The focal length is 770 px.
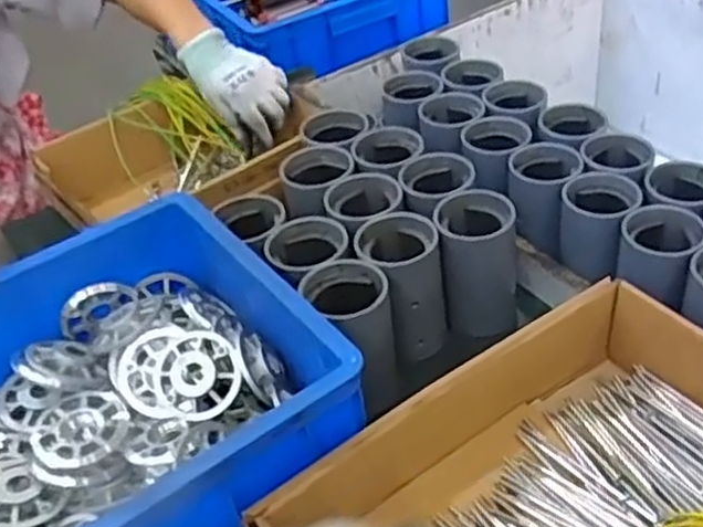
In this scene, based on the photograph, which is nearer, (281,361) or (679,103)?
(281,361)

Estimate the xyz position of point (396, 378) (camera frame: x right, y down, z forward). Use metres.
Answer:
(0.044, 0.108, 0.716)

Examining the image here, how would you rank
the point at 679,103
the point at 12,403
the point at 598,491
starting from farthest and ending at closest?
the point at 679,103
the point at 12,403
the point at 598,491

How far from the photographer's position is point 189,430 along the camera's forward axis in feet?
2.045

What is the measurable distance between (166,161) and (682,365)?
667 millimetres

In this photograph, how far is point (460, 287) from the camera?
72.2 cm

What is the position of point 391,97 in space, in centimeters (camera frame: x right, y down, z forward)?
(5.0, -18.8, 90.6)

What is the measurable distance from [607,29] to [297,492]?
3.505ft

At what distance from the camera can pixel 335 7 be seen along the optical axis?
1169 mm

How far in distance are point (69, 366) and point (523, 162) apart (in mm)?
459

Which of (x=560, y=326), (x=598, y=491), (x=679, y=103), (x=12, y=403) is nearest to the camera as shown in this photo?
(x=598, y=491)

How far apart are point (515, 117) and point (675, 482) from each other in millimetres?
435

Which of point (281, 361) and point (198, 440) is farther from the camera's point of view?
point (281, 361)

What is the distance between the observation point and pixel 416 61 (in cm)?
98.9

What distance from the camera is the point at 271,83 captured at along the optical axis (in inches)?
38.06

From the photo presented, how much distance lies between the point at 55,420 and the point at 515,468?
1.224 ft

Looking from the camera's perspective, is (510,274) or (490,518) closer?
(490,518)

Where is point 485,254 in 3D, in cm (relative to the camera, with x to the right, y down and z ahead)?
(12.4, -0.7, 69.4)

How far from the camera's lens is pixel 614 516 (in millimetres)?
543

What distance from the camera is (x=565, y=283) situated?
0.731m

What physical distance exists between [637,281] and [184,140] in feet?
1.942

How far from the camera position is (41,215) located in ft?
3.664

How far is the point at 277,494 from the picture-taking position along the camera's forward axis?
1.777 ft
